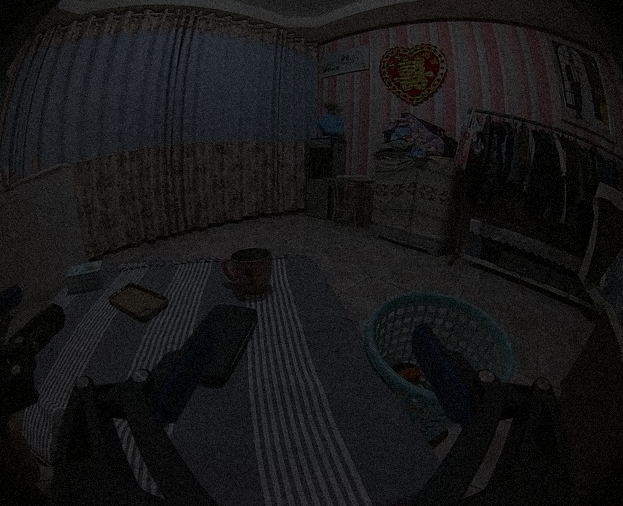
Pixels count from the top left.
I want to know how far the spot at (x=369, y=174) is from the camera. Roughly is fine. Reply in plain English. In camera coordinates, the spot at (x=369, y=174) has a depth of 271 cm.
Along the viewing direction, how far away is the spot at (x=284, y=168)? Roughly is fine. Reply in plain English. Along the camera's viewing axis, the spot at (x=284, y=168) is 289 cm out.
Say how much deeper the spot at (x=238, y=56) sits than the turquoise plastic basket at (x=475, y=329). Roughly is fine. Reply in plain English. The range offset of the spot at (x=238, y=56) beyond the turquoise plastic basket at (x=475, y=329) is 160 cm.
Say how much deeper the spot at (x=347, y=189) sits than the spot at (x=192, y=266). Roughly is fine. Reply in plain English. Subtracting the depth of the spot at (x=192, y=266) from that of the spot at (x=347, y=189) gives 226 cm.
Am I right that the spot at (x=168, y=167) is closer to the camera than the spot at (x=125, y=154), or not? nope
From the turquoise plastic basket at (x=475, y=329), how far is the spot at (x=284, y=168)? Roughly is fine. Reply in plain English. The straight-line distance between the turquoise plastic basket at (x=475, y=329) and the spot at (x=284, y=168) is 289 cm.
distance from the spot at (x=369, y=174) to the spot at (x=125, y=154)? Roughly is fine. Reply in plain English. A straight line from the spot at (x=369, y=174) to the spot at (x=125, y=154) would be 267 cm long.
